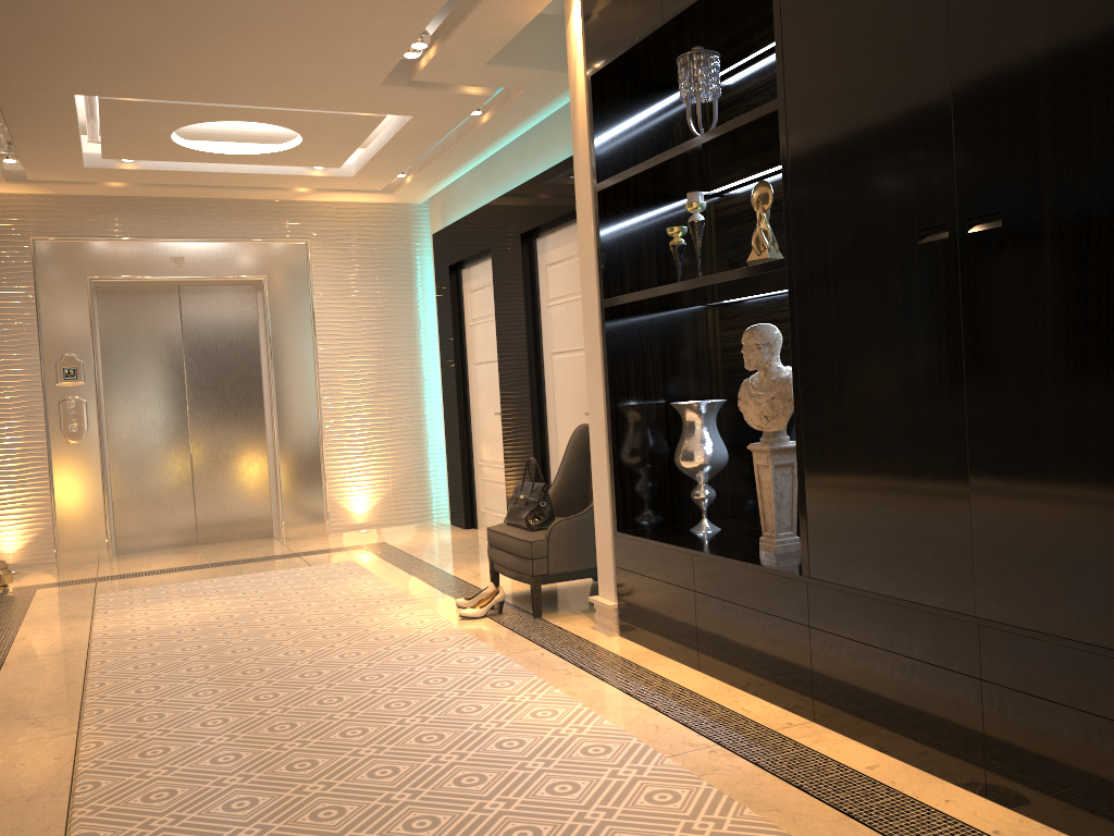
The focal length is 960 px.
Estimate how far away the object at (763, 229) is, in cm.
331.1
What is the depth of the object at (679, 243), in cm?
368.3
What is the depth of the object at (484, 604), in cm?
454.7
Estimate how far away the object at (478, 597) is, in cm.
473.5
